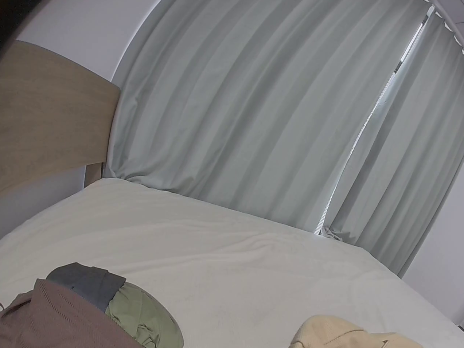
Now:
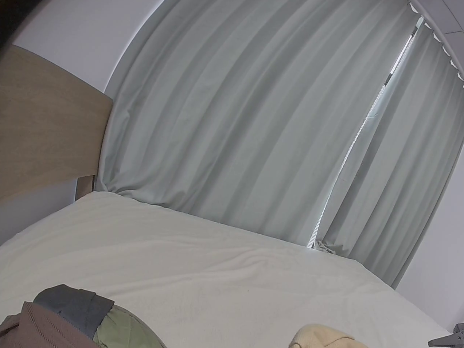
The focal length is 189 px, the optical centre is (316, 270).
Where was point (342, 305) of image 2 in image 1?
[347, 290]
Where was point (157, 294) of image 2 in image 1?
[167, 273]
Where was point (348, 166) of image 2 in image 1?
[357, 153]
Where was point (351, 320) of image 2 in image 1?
[356, 304]
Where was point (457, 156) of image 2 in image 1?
out of view
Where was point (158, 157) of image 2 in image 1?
[166, 143]
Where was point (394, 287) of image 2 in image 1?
[401, 276]
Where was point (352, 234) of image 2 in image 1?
[359, 221]
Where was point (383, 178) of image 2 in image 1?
[392, 166]
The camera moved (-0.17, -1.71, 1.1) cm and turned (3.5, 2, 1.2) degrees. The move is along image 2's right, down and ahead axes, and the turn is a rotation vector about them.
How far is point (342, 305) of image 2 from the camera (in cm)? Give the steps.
Match in image 1: (347, 290)
Lens distortion: small
Without the rotation = (347, 290) rotated by (-3.5, -2, -1.2) degrees = (341, 301)
Shift in y = 301 - 305 = -4 px, too small to triangulate
Depth: about 70.3 cm
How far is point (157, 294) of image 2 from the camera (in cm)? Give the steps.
Match in image 1: (167, 273)
Lens distortion: too large to triangulate
Depth: about 32.9 cm
